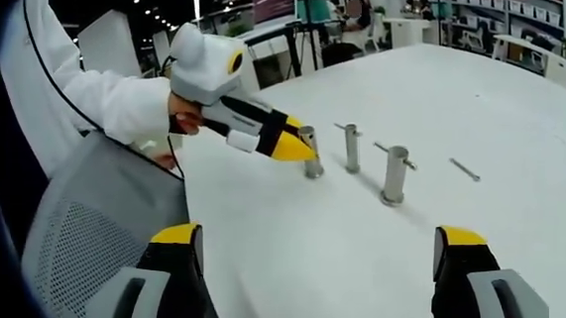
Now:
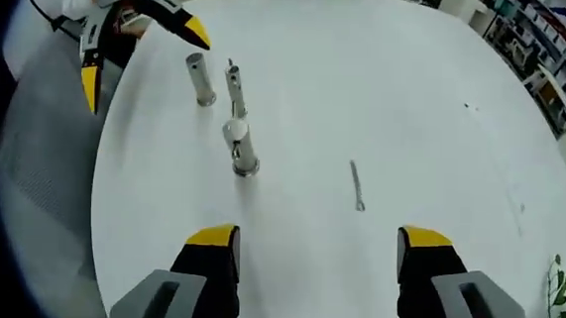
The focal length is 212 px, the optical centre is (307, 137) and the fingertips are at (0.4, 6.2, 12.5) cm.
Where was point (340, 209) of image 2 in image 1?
[468, 188]
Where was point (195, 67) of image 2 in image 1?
[311, 137]
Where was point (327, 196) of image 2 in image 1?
[455, 185]
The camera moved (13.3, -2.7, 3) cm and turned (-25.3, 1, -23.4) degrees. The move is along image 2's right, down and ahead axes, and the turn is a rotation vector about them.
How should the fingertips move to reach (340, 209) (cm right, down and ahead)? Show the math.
Same point in image 1: (468, 188)
Lens distortion: too large to triangulate
Depth by eye ≈ 18.7 cm
Right of the camera ≈ 3.1 cm
Down from the camera ≈ 6.7 cm
Offset = (right, down, depth) - fingertips = (3.1, 6.7, 18.7) - (0.4, 6.2, 12.5) = (2.7, 0.5, 6.2) cm
Between the fingers? no
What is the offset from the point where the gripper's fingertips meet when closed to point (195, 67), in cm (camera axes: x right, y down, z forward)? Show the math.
Same point in image 1: (311, 137)
Lens distortion: too large to triangulate
Depth by eye ≈ 18.4 cm
Right of the camera ≈ -11.3 cm
Down from the camera ≈ -7.0 cm
Offset = (right, down, depth) - fingertips = (-11.3, -7.0, 18.4) - (0.4, 6.2, 12.5) = (-11.7, -13.2, 5.9) cm
Between the fingers? no
